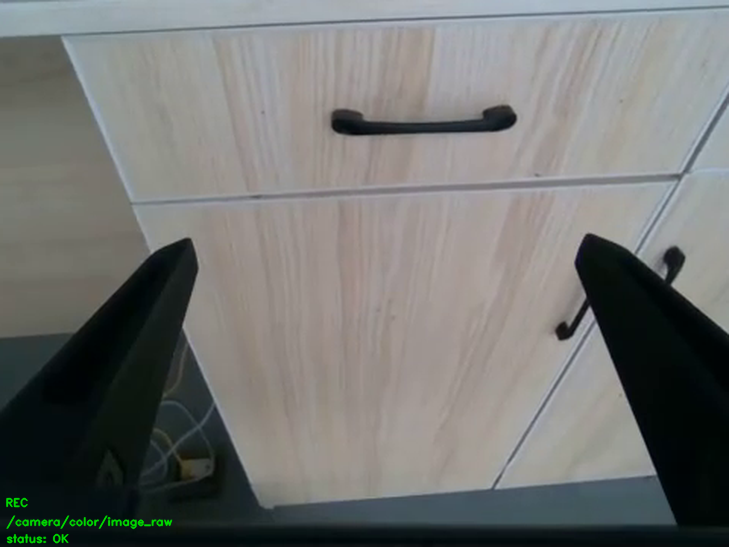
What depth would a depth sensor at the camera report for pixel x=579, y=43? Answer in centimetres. Approx. 34.8 cm.
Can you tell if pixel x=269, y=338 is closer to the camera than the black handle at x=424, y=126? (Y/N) N.
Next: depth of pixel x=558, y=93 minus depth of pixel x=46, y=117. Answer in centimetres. Approx. -41.4 cm.
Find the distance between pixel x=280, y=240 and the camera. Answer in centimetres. Approx. 46.1 cm.
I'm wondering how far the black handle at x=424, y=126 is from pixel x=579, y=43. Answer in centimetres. Approx. 11.9 cm.
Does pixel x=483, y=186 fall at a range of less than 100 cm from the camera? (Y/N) Y.
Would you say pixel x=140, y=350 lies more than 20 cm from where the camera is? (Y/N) N.
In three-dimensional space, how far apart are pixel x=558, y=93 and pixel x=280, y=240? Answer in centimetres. Approx. 26.0 cm.
